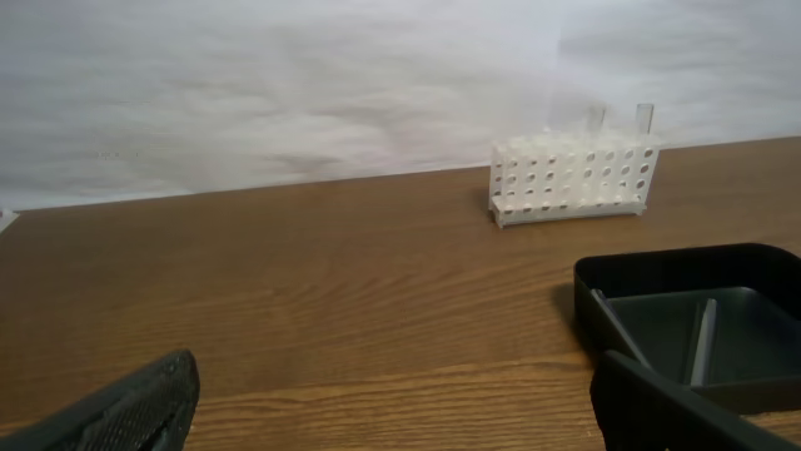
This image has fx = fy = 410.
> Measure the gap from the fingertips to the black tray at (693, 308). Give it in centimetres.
36.3
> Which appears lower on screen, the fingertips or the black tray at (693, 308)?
the fingertips
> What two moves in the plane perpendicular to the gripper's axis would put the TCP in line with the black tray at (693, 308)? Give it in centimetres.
right 24.7, down 14.4
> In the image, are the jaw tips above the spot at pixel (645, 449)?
yes
